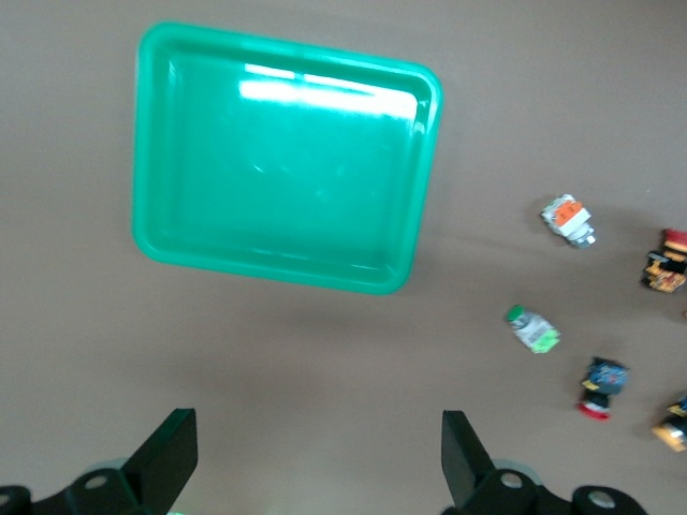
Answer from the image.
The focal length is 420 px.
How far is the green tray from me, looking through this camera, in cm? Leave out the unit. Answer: 49.5
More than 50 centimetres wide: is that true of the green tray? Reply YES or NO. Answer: NO.
